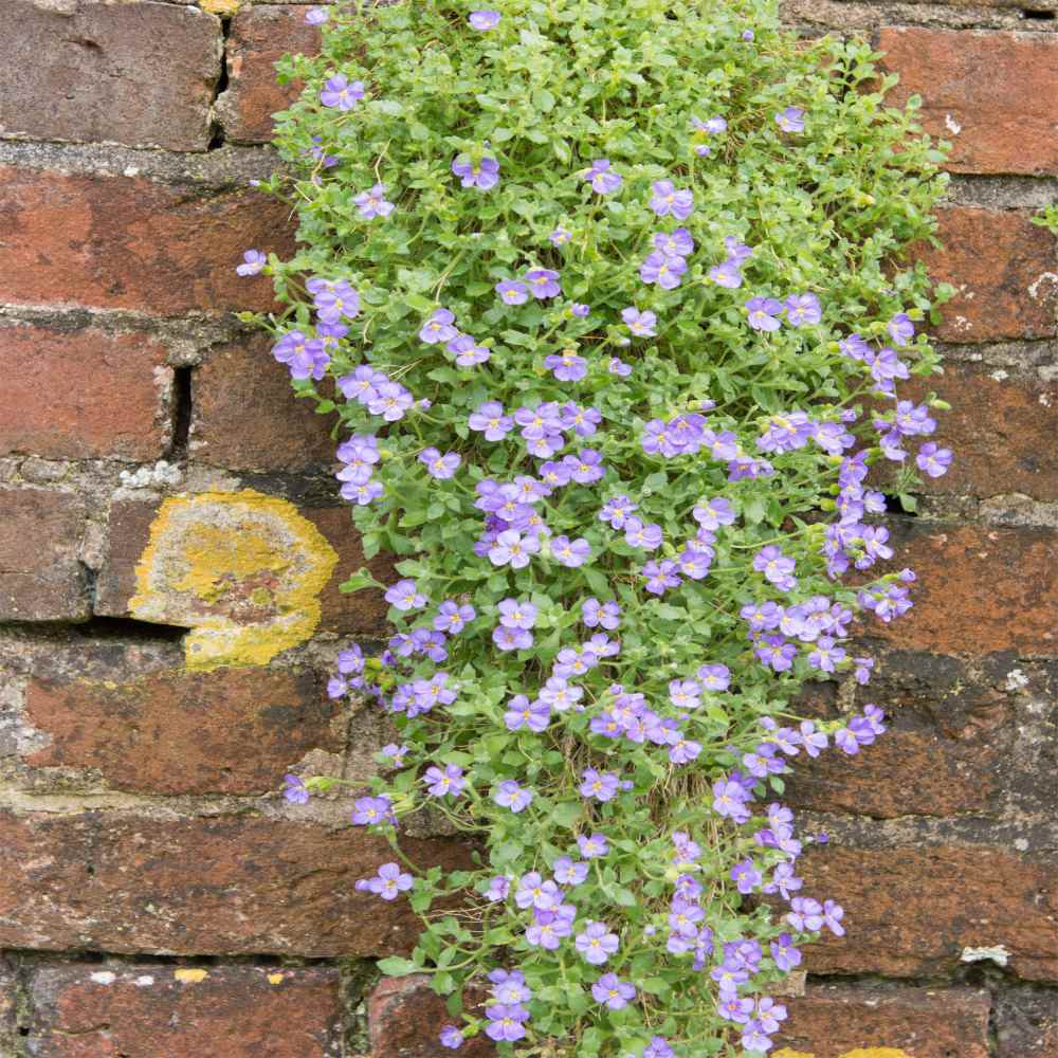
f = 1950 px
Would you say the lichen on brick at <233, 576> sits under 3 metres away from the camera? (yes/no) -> yes
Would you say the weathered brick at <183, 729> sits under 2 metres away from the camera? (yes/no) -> yes
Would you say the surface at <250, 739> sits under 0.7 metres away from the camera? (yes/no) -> no
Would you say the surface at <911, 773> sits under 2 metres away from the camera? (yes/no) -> yes
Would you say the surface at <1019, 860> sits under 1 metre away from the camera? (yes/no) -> no
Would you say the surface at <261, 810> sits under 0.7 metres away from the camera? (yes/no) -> no
